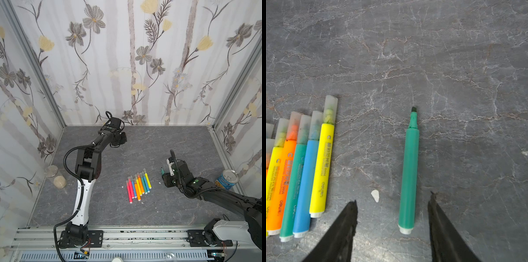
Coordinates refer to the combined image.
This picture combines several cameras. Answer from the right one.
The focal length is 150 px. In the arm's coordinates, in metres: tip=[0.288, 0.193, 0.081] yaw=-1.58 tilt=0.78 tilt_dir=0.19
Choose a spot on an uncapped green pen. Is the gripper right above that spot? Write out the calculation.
Uncapped green pen: pixel (409, 172)
Spot straight below the gripper: (399, 196)
Offset right in the picture: about 0.011 m
Offset up in the picture: about 0.022 m
Picture right, in the arm's axes = (cos(yaw), sin(yaw)) = (cos(-1.58), sin(-1.58)) = (-0.009, -1.000)
Picture up, in the arm's axes = (-sin(yaw), cos(yaw)) = (1.000, -0.009)
Move = offset right * picture right + offset up * picture up = 0.011 * (-0.009, -1.000) + 0.022 * (1.000, -0.009) = (0.022, -0.011) m
Goal = tip + move = (0.288, 0.193) + (0.022, -0.011) = (0.310, 0.182) m
Length of the move = sqrt(0.022^2 + (-0.011)^2) = 0.025 m
Lined up (within 0.02 m)? 0.025 >= 0.02, so no
